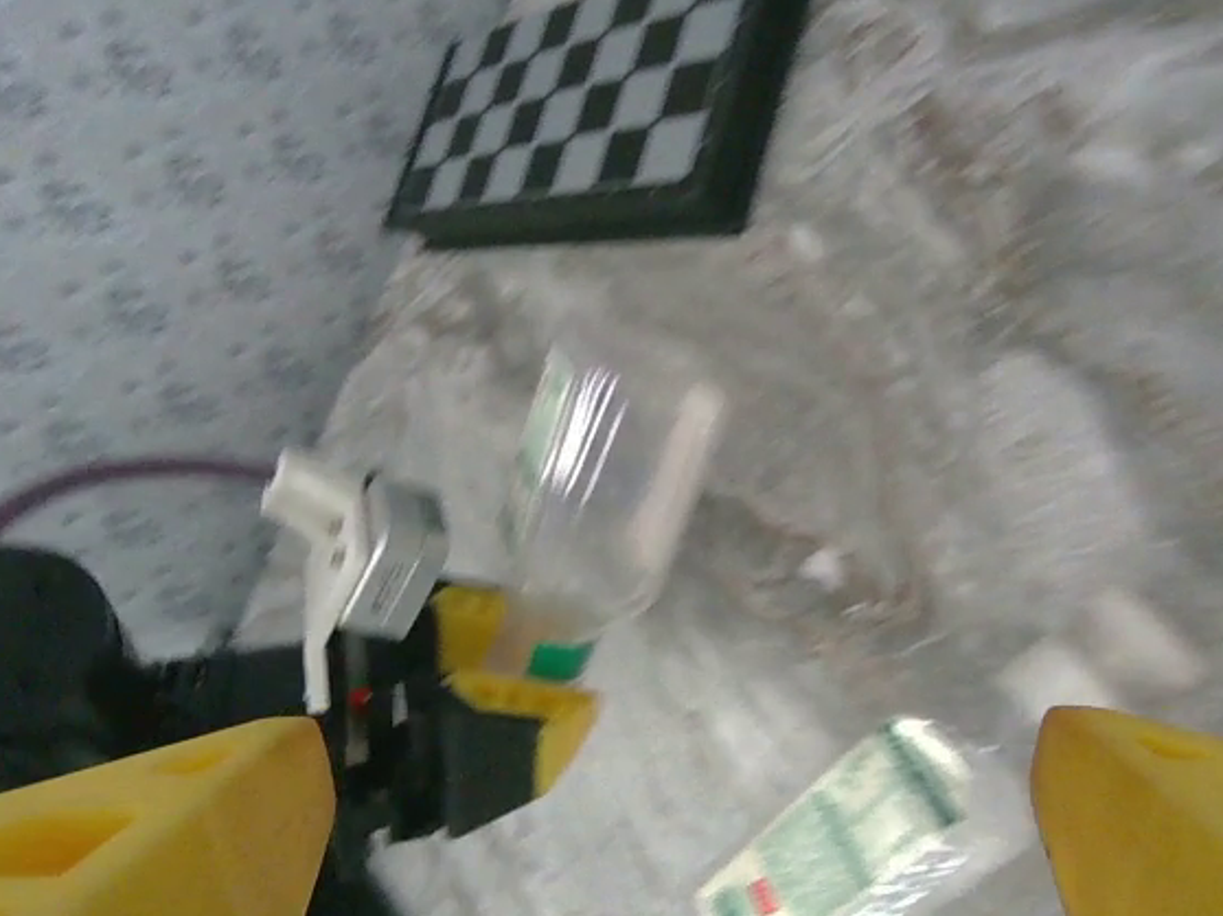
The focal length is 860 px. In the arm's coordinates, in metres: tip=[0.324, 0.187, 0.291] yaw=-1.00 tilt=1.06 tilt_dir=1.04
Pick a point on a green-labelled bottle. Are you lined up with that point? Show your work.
Green-labelled bottle: pixel (847, 868)
Where the gripper would land if lowered vertically: (1190, 804)
Gap right in the image ≈ -0.101 m
Gap up in the image ≈ -0.018 m
Image right, in the arm's axes = (cos(yaw), sin(yaw)) = (cos(-1.00), sin(-1.00)) = (0.540, -0.841)
Image up, in the arm's axes = (-sin(yaw), cos(yaw)) = (0.841, 0.540)
Move = gap right × image right + gap up × image up = -0.101 × (0.540, -0.841) + (-0.018) × (0.841, 0.540) = (-0.070, 0.075) m
Goal = tip + move = (0.324, 0.187) + (-0.070, 0.075) = (0.254, 0.262) m
Distance to move = √((-0.070)² + 0.075²) = 0.103 m
Lined up (within 0.02 m)? 0.103 ≥ 0.02, so no
